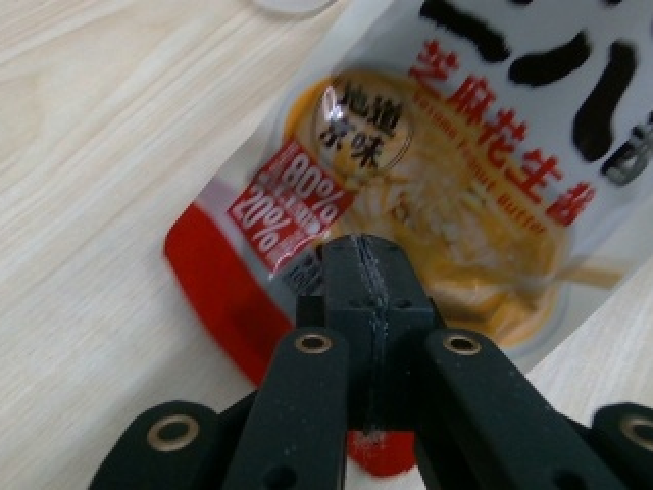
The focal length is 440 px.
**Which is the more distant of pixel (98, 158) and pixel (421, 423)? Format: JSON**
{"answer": "pixel (98, 158)"}

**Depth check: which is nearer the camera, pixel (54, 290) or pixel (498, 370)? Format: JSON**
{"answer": "pixel (498, 370)"}

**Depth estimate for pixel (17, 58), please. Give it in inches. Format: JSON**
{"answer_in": 6.2}

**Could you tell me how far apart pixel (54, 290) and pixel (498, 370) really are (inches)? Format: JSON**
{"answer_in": 5.0}

